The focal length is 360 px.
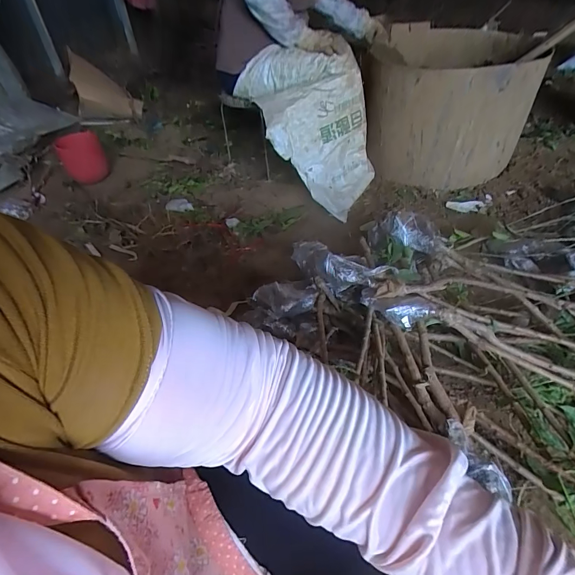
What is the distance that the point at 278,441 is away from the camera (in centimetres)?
24.5

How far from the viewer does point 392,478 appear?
219 mm

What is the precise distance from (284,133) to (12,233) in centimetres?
115.0

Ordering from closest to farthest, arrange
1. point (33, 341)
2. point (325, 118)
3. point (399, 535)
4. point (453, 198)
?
1. point (33, 341)
2. point (399, 535)
3. point (325, 118)
4. point (453, 198)

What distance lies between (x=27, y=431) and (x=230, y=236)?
1.198m

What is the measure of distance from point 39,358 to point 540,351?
3.211 ft

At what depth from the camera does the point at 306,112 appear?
1155 mm

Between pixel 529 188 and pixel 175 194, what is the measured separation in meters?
1.414

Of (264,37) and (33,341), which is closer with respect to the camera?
(33,341)

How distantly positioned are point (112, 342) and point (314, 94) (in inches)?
45.65

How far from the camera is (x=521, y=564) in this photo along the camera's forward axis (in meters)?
0.185

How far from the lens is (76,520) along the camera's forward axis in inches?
6.07

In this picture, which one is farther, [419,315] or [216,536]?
[419,315]

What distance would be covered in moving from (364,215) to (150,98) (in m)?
2.035

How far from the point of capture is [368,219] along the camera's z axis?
1.279 meters

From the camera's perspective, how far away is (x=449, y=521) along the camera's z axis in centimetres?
20.3

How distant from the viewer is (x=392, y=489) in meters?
0.217

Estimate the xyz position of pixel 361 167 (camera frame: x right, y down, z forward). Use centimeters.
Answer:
(28.5, -46.0, 138.7)

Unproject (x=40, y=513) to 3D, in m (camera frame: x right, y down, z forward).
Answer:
(-0.099, 0.091, 0.145)

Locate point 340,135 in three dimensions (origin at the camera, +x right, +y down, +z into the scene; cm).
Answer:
(18.5, -52.9, 125.6)

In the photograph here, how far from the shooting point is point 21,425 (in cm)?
15.1

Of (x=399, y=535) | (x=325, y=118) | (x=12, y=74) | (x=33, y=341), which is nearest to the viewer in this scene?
(x=33, y=341)
